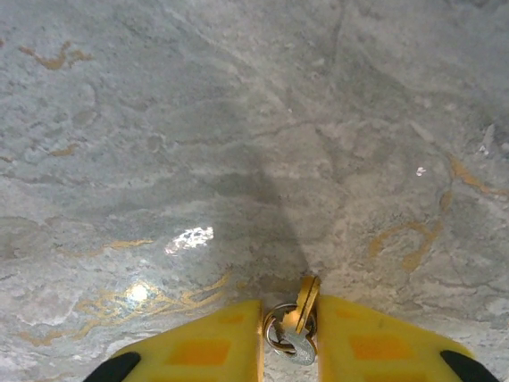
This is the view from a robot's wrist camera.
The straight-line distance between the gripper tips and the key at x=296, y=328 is 0.3 centimetres.
